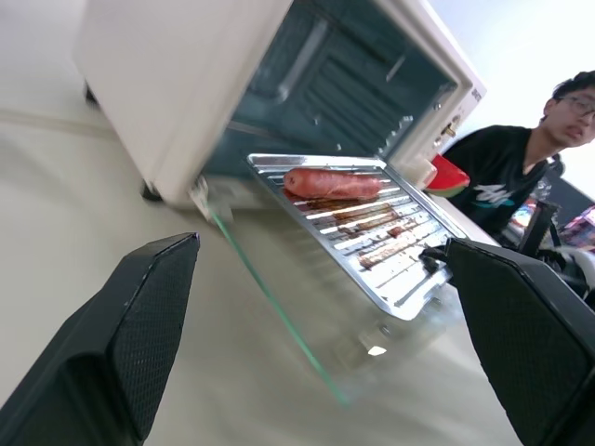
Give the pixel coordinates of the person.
<531, 159>
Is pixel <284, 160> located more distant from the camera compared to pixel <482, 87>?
no
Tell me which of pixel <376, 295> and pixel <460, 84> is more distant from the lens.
pixel <460, 84>
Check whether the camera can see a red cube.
no
